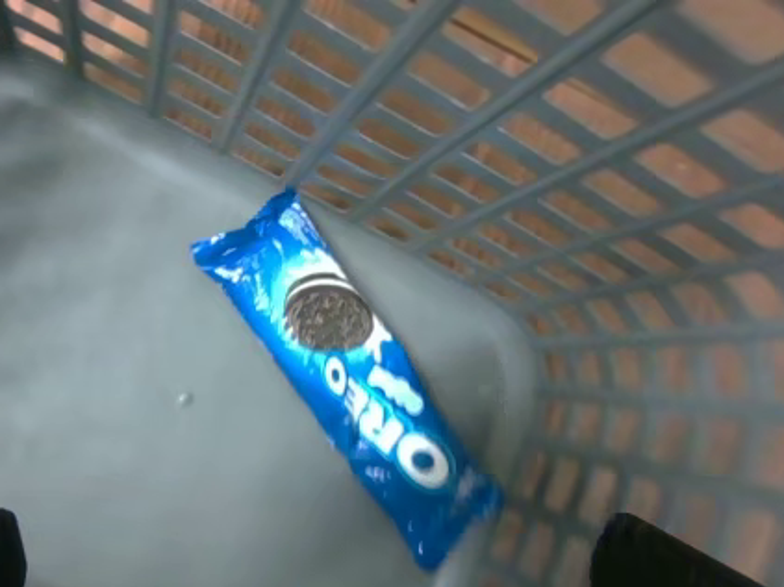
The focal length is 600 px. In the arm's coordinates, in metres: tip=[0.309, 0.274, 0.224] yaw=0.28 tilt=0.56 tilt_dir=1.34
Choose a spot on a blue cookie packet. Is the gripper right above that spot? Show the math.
Blue cookie packet: at (269, 260)
Going straight down, the gripper lands at: (176, 413)
Offset right in the image ≈ 0.040 m
Offset up in the image ≈ 0.074 m
Image right, in the arm's axes = (cos(yaw), sin(yaw)) = (cos(0.28), sin(0.28)) = (0.961, 0.276)
Image up, in the arm's axes = (-sin(yaw), cos(yaw)) = (-0.276, 0.961)
Move = offset right × image right + offset up × image up = 0.040 × (0.961, 0.276) + 0.074 × (-0.276, 0.961) = (0.018, 0.082) m
Target = tip + move = (0.309, 0.274) + (0.018, 0.082) = (0.327, 0.356) m
Length of the move = √(0.018² + 0.082²) = 0.084 m
Lined up (within 0.02 m)? 0.084 ≥ 0.02, so no
